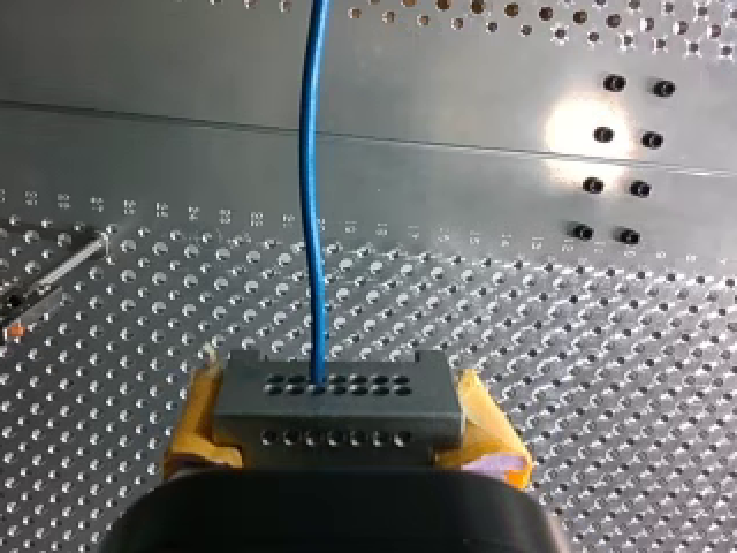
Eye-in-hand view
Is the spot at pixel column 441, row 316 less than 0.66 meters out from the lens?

yes

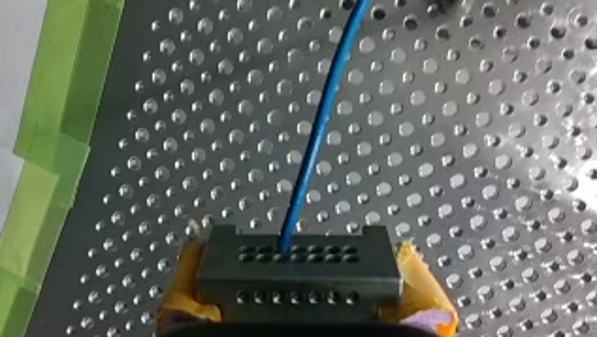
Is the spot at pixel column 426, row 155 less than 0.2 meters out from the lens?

no

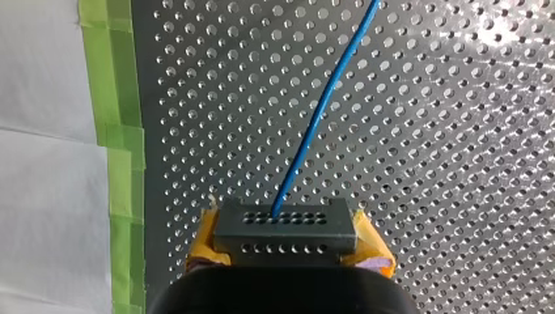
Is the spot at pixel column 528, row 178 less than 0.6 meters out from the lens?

yes

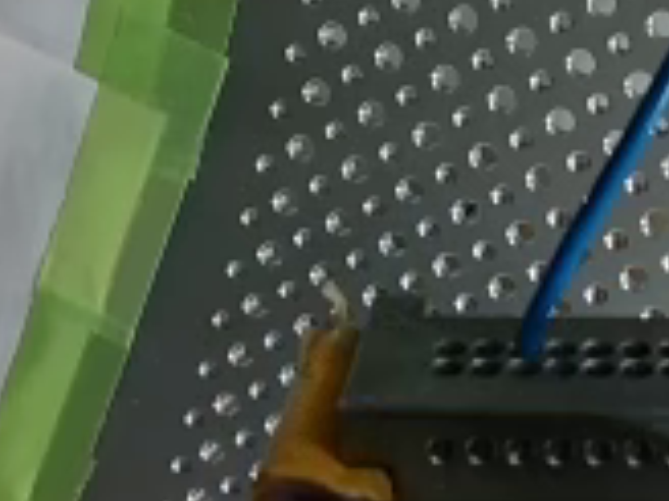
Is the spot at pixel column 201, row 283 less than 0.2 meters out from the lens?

no

